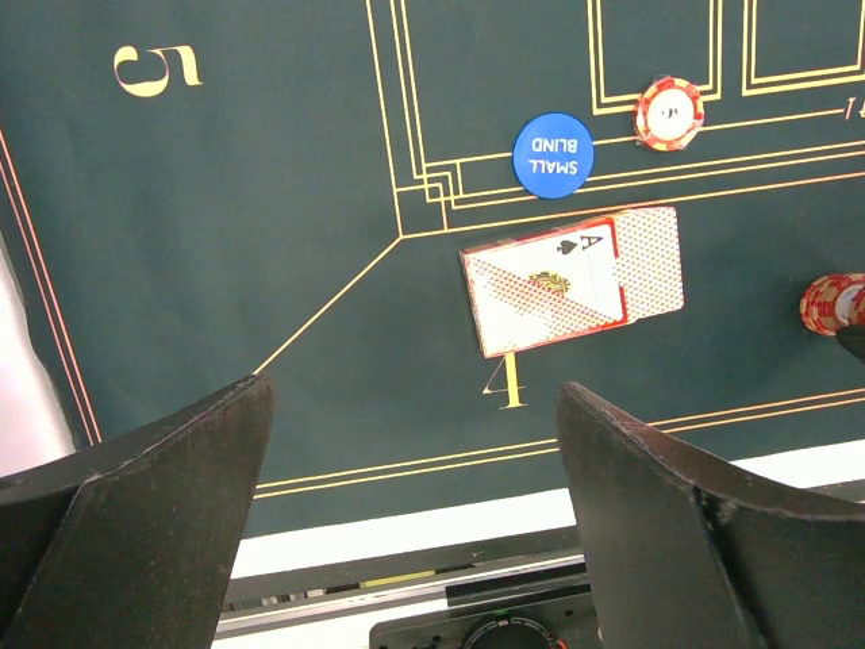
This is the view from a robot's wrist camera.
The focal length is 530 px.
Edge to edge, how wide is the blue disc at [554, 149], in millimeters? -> 48 millimeters.
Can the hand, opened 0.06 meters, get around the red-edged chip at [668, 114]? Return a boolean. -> True
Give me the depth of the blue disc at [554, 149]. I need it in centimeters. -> 31.2 centimeters.
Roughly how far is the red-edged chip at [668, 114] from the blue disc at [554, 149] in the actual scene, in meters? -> 0.069 meters.
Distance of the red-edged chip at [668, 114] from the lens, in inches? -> 12.2 inches.
